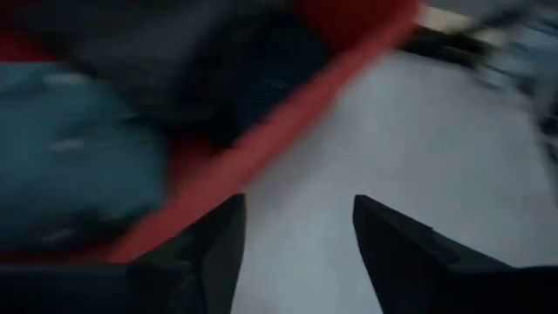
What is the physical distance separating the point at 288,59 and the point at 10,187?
0.350 m

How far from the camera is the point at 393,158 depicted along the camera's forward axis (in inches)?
18.68

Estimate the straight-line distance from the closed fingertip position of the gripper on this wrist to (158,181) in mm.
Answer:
254

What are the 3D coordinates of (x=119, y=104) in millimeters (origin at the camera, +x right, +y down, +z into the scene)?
(-180, -62, 311)

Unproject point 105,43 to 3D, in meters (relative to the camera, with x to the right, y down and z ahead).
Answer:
(-0.208, -0.138, 0.331)

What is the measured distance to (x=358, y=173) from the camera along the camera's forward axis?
45.1 cm

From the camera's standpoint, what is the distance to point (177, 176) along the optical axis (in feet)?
1.224

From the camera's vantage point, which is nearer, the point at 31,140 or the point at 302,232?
the point at 31,140

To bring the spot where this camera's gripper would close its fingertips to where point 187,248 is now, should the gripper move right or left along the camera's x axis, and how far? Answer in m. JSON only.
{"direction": "left", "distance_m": 0.032}

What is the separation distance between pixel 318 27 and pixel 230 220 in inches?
16.66

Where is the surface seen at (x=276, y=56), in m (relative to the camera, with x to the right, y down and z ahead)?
(-0.007, -0.154, 0.420)

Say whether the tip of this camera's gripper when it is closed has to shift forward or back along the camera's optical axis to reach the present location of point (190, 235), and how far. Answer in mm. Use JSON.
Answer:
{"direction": "back", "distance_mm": 38}

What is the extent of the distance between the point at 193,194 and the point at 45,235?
20.5 centimetres

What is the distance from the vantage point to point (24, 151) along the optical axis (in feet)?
0.824

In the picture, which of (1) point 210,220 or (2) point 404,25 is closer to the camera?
(1) point 210,220

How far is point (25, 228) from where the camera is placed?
26.1 centimetres

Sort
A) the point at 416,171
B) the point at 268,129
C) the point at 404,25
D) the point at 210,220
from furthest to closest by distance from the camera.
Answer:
the point at 416,171
the point at 404,25
the point at 268,129
the point at 210,220

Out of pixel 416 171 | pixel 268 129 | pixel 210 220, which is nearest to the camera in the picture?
pixel 210 220

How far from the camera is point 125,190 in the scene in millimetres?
290

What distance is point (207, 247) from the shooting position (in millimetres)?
65

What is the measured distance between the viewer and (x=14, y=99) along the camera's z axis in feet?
0.848

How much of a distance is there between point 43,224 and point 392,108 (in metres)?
0.531

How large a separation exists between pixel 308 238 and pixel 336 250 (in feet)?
0.137

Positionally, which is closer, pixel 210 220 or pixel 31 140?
pixel 210 220

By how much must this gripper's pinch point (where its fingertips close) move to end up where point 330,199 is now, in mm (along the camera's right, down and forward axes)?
(63, 40, 313)

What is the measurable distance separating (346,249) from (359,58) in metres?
0.254

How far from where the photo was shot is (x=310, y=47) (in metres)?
0.436
